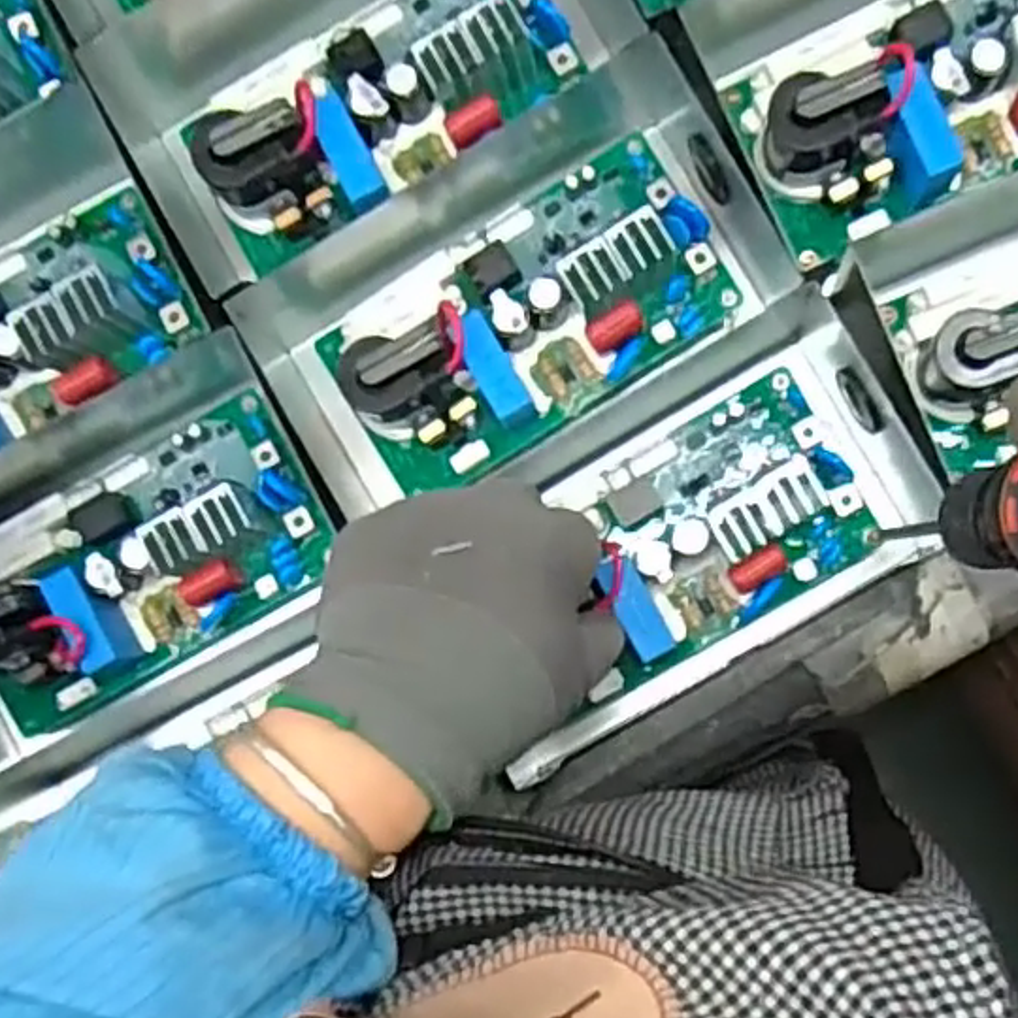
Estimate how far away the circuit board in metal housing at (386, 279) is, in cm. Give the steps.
Opposite edges: (296, 425), (731, 156)
Real span ≈ 20.7 cm
Apparent span = √((731 - 296)² + (425 - 156)²) = 511 px
Focal length ≈ 1100 px
Distance = focal length · real span / apparent span = 1100 · 20.7 / 511 = 44.6 cm
